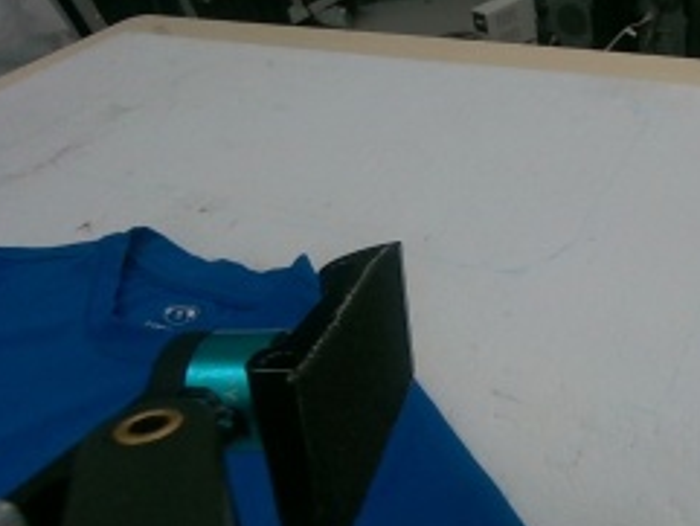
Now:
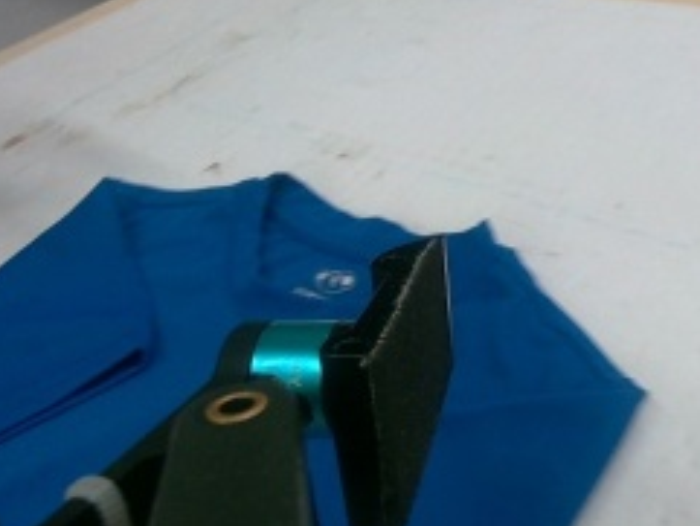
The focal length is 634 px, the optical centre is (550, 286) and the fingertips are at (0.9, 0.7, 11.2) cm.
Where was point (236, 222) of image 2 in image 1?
[98, 271]
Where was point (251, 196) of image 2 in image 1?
[113, 248]
